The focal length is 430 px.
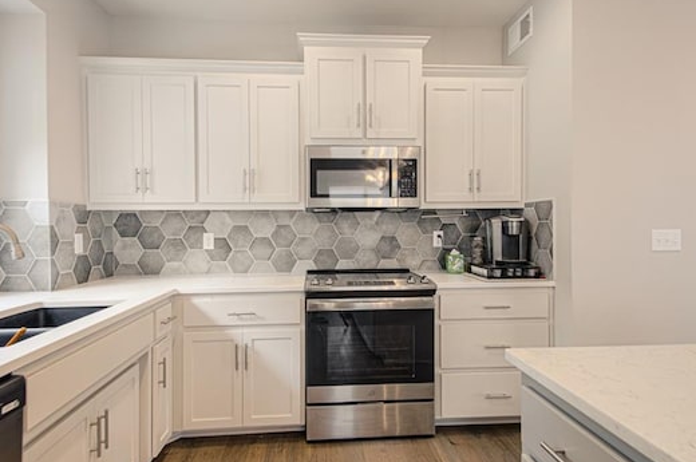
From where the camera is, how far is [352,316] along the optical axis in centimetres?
252

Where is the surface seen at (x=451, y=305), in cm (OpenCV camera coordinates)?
(63, 46, 262)

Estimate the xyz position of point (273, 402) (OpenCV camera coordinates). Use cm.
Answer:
(-44, 101, 250)

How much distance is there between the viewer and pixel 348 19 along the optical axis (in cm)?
316

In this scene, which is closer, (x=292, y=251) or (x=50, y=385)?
(x=50, y=385)

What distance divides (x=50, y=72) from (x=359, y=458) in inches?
106

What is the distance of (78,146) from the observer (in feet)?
8.87

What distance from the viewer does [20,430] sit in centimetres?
116

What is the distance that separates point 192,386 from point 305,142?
163 cm

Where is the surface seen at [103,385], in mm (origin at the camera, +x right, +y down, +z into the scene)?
(-978, 618, 1723)

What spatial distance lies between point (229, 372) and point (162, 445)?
49 cm

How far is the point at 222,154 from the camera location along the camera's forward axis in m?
2.84

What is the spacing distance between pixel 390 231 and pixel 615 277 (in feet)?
4.82

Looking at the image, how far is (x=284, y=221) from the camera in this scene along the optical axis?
125 inches

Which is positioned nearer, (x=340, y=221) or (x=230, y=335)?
(x=230, y=335)

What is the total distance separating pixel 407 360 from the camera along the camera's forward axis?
256 cm

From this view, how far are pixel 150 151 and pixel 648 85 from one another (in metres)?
3.00

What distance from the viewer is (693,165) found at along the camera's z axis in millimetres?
2447

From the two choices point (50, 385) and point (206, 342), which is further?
point (206, 342)

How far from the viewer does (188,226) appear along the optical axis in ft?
10.2

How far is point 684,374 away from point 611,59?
6.91 ft

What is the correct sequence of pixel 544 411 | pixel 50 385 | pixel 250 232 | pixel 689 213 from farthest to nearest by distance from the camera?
1. pixel 250 232
2. pixel 689 213
3. pixel 50 385
4. pixel 544 411

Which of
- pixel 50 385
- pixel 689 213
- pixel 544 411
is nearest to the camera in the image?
pixel 544 411
